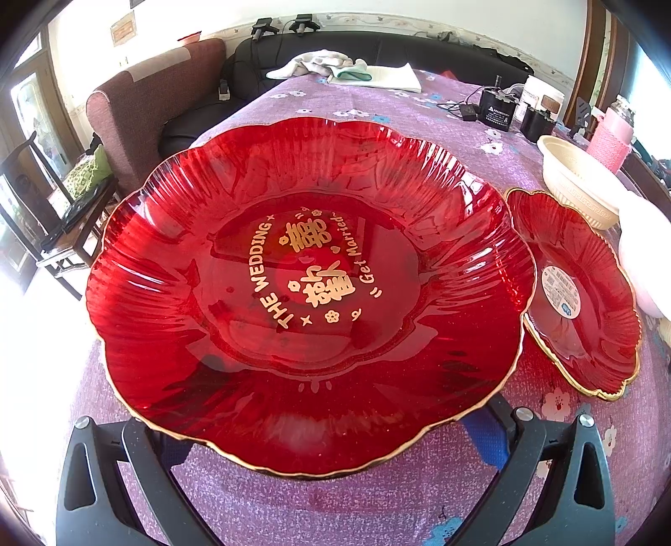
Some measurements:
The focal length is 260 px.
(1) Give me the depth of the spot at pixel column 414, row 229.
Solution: 15.0 cm
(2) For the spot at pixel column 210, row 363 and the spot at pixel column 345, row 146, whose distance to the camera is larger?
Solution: the spot at pixel column 345, row 146
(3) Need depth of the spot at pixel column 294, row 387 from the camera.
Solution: 10.2 cm
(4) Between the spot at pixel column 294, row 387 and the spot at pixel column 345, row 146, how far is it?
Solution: 15.2 cm
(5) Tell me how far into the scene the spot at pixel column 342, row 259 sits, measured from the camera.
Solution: 14.3 cm
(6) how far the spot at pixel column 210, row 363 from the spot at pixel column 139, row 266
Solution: 6.8 cm
